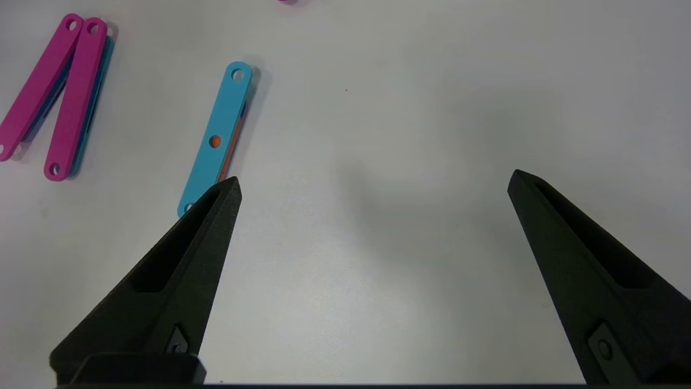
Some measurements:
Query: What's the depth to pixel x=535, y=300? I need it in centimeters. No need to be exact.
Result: Roughly 21 cm.
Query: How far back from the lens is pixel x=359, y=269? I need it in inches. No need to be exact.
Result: Roughly 9 in.
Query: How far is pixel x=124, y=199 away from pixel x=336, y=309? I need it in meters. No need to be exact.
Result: Roughly 0.18 m.
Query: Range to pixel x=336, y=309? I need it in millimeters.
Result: Roughly 230 mm.
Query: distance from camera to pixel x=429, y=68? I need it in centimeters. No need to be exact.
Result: Roughly 24 cm.
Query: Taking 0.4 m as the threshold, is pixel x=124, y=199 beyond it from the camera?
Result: Nope.
